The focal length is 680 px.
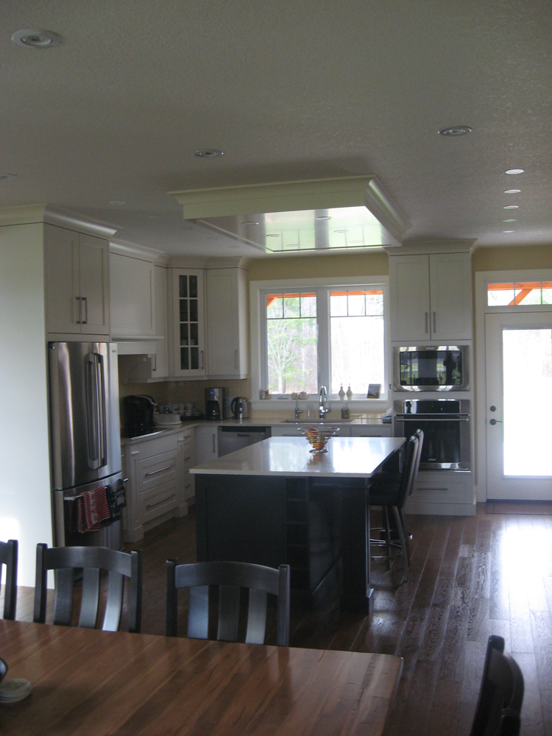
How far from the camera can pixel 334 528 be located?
470 cm

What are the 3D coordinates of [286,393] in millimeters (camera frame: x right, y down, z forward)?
(119, 283, 7543)

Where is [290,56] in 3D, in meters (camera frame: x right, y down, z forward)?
(0.05, -1.07, 2.31)

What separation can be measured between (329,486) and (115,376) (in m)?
2.04

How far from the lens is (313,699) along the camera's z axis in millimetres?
1677

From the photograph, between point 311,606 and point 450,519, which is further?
point 450,519

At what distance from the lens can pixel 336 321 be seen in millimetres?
7391

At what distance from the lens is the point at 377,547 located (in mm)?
5371

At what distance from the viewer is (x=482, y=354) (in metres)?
6.94

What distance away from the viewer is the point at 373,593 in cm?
435

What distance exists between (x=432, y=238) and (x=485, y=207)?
4.67 feet

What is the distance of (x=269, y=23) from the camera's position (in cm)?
207

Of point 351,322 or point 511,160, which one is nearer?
point 511,160

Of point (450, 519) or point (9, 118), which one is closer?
point (9, 118)

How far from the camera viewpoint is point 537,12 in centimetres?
204

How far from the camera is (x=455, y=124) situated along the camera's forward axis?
3023mm

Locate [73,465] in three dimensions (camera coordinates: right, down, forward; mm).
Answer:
(-1414, 680, 4715)

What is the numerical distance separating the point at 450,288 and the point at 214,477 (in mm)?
3399

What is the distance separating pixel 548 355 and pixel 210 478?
420 cm

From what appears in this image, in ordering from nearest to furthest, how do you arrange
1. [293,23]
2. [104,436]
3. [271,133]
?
1. [293,23]
2. [271,133]
3. [104,436]

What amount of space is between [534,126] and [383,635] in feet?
8.98

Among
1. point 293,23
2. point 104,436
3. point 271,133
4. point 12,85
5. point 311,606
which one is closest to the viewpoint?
point 293,23

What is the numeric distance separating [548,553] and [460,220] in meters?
2.69
